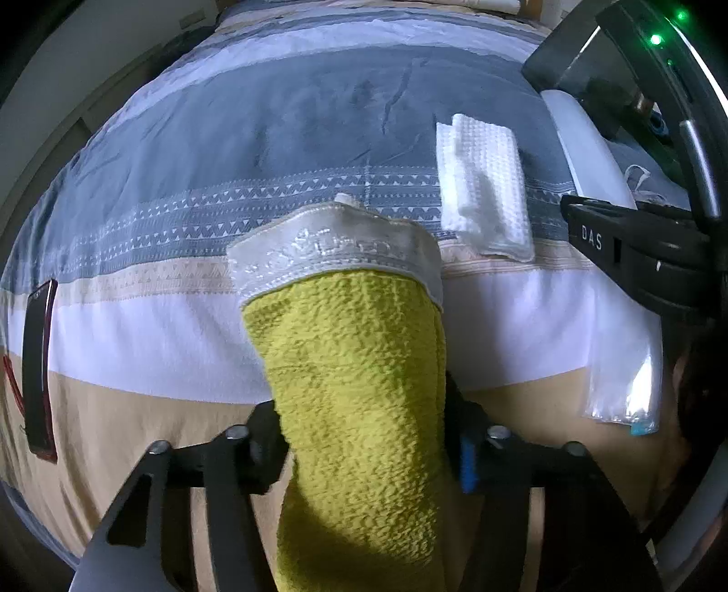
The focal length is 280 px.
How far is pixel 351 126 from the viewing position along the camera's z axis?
167 millimetres

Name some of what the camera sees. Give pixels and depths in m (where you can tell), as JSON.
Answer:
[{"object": "yellow towel", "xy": [360, 387], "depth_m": 0.072}, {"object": "dark phone", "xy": [39, 369]}, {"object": "striped bed cover", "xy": [273, 150], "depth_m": 0.159}]

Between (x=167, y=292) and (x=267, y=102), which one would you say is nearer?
(x=167, y=292)

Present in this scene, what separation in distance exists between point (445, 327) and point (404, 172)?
94 mm

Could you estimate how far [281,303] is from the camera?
0.079 meters

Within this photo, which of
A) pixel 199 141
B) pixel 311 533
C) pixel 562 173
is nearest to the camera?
pixel 311 533

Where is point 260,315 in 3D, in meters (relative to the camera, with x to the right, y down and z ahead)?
(-0.033, 0.002, 0.082)

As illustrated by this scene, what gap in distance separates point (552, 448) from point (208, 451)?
0.105m

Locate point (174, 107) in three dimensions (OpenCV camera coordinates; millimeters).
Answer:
(-250, -259, 222)

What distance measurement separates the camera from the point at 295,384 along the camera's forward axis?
77 mm

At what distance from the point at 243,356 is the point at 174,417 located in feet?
0.153

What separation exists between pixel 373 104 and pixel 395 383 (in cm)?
20.8

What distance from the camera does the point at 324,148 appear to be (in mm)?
159

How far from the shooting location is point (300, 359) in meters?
0.077

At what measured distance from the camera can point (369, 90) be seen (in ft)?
0.610

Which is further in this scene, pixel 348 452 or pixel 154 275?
pixel 154 275

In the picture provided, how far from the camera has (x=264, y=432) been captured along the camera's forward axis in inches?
3.04

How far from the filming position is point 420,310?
0.086m
